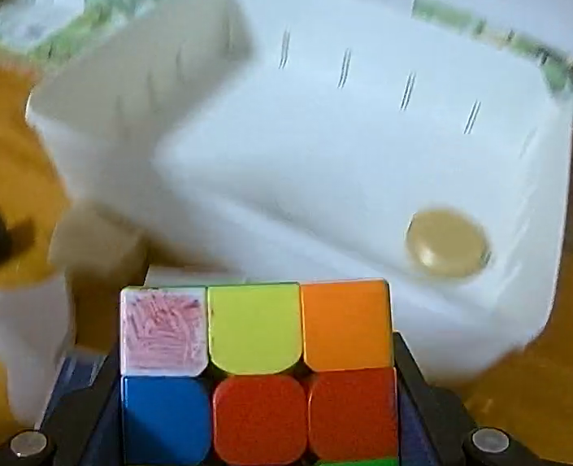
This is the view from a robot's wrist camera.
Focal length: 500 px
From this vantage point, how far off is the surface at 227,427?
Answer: 9.0 cm
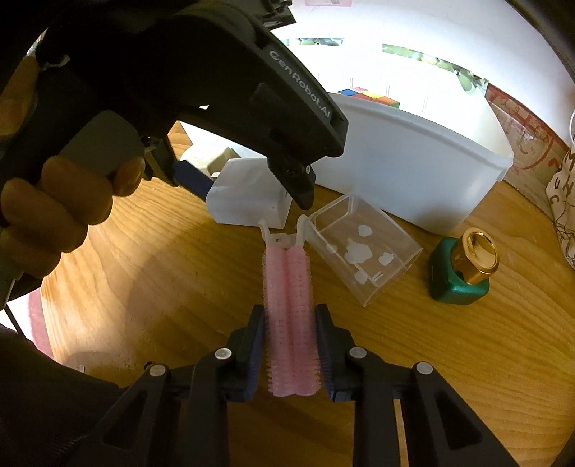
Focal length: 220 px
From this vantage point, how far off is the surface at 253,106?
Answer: 6.5 cm
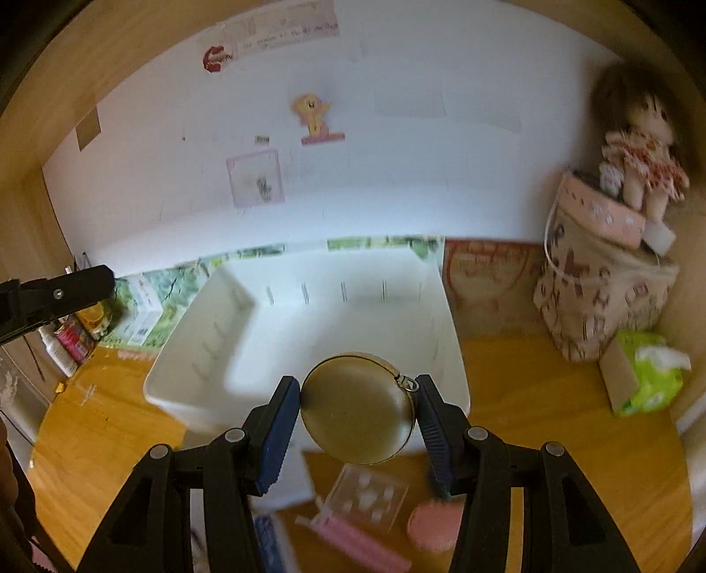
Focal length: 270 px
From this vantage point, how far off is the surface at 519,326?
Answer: 34.3 cm
